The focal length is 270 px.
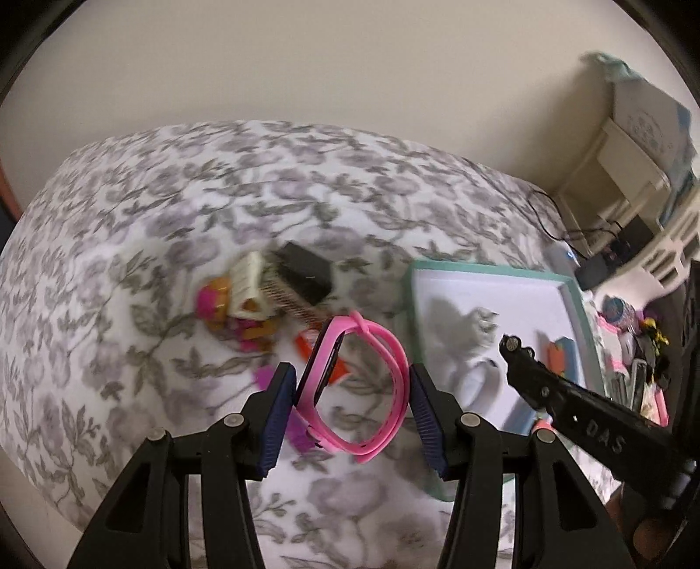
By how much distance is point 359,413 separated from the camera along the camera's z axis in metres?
0.217

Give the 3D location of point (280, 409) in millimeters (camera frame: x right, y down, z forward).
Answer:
(-25, 39, 90)

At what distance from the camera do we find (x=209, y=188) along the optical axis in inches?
12.03

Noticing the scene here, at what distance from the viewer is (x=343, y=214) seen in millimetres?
315

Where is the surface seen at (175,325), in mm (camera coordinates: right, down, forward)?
(-169, 24, 222)

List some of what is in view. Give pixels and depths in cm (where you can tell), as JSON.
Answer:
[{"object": "pink doll toy", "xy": [215, 301], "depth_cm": 20.7}, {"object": "pink wristband", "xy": [356, 385], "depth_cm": 22.8}, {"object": "teal-rimmed white tray", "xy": [580, 317]}]

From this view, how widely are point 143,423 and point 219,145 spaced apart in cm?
41.4

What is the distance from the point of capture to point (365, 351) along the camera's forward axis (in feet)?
0.799

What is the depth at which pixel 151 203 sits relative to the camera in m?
0.284

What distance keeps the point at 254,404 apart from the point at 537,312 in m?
0.358

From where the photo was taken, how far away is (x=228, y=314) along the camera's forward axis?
0.208 meters

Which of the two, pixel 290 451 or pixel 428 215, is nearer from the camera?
pixel 290 451

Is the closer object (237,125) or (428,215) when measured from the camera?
(428,215)

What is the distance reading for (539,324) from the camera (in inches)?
11.41

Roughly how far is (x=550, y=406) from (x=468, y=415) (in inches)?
3.32

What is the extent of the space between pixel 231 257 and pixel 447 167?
1.273 feet

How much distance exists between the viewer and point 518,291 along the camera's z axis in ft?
1.008

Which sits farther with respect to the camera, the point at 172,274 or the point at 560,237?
the point at 560,237
